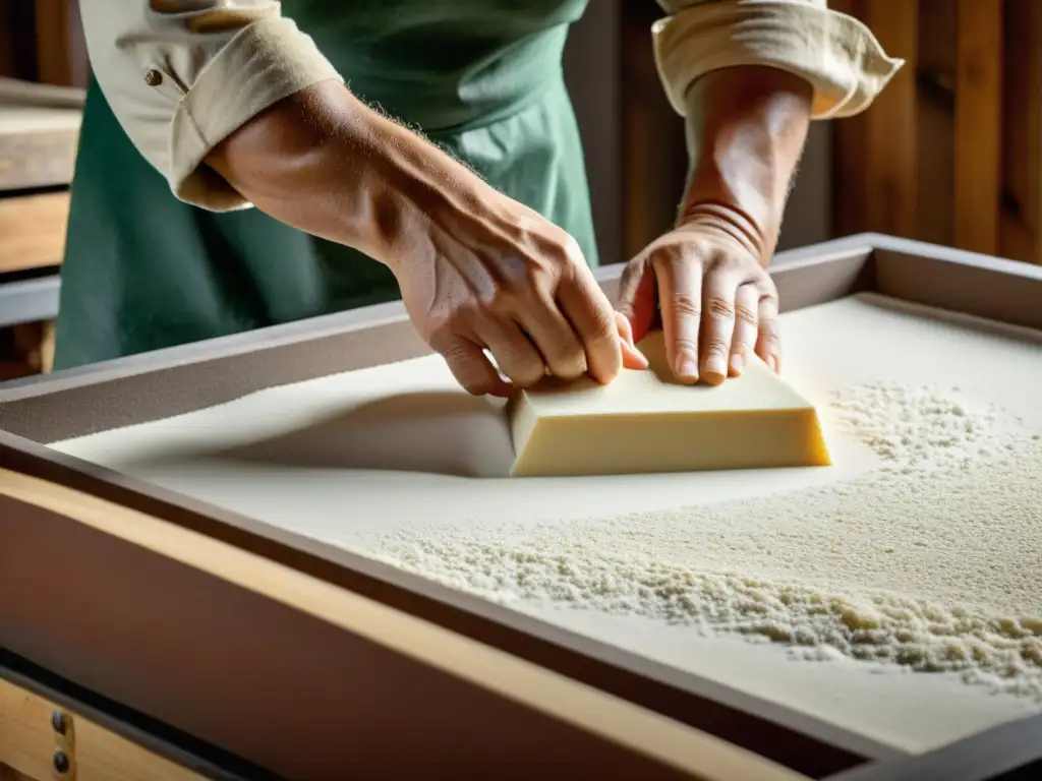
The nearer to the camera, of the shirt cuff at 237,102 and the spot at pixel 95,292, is the shirt cuff at 237,102.
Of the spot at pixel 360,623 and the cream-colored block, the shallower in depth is the spot at pixel 360,623.
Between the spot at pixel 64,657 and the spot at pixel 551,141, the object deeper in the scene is the spot at pixel 551,141.
